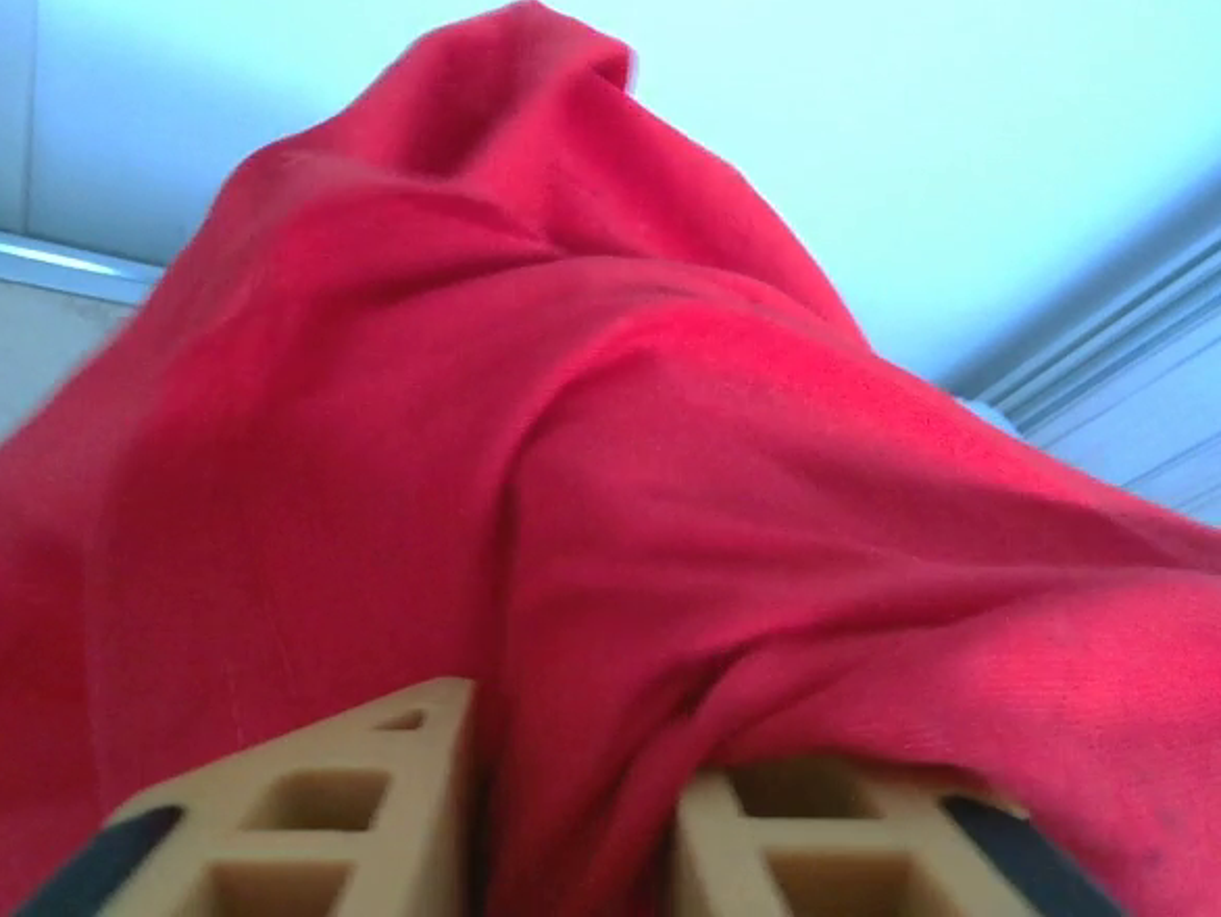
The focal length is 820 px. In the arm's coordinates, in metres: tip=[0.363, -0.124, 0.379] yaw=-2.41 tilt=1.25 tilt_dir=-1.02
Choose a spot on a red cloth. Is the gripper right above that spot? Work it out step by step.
Red cloth: pixel (492, 394)
Where the gripper would land: (552, 707)
Gap right in the picture: about -0.014 m
Gap up in the picture: about 0.035 m
Picture right, in the arm's axes = (cos(yaw), sin(yaw)) = (cos(-2.41), sin(-2.41)) = (-0.744, -0.668)
Picture up, in the arm's axes = (-sin(yaw), cos(yaw)) = (0.668, -0.744)
Move = gap right * picture right + gap up * picture up = -0.014 * (-0.744, -0.668) + 0.035 * (0.668, -0.744) = (0.034, -0.017) m
New position = tip + move = (0.363, -0.124) + (0.034, -0.017) = (0.397, -0.141) m
Length of the move = sqrt(0.034^2 + (-0.017)^2) = 0.038 m
Lined up (within 0.02 m)? 0.038 >= 0.02, so no
